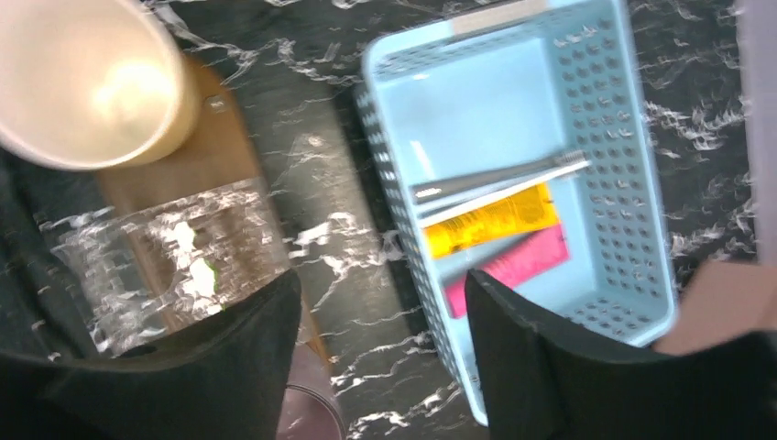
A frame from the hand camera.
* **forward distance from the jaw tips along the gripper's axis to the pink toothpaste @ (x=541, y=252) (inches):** 5.5
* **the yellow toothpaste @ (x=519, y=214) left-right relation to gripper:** right
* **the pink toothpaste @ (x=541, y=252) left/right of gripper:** right
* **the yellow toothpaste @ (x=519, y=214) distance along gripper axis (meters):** 0.156
